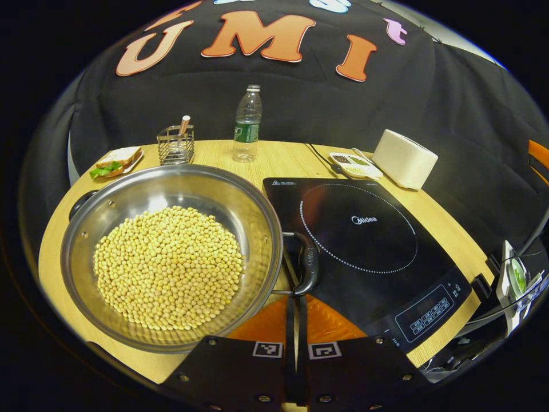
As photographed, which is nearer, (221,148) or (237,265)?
(237,265)

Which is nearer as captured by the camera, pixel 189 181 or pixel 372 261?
pixel 372 261

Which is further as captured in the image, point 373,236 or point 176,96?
point 176,96

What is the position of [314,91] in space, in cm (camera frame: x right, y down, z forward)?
(14.1, -50.7, 57.2)

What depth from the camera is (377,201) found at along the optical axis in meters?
0.297

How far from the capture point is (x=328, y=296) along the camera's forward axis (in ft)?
0.488

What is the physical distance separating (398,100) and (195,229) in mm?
919

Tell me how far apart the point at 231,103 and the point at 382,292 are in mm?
742

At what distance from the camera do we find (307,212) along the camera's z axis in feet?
0.809

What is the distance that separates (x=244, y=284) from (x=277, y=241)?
0.230 ft

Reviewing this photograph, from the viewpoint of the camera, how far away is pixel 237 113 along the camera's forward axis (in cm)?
39.6

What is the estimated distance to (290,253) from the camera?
7.59 inches

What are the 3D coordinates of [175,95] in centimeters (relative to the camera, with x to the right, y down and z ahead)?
(-38.1, -46.2, 48.9)

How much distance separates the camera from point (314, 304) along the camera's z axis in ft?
0.365

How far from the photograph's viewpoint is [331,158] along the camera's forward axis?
55.4cm

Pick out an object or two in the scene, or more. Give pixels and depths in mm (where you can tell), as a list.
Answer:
- wooden table (270,157): 512 mm
- white toaster (404,159): 426 mm
- black induction cooktop (362,240): 213 mm
- water bottle (246,123)
- plate (132,165)
- wire basket (175,146)

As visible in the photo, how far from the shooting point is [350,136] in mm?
750

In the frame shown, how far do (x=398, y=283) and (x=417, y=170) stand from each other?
42.5 cm
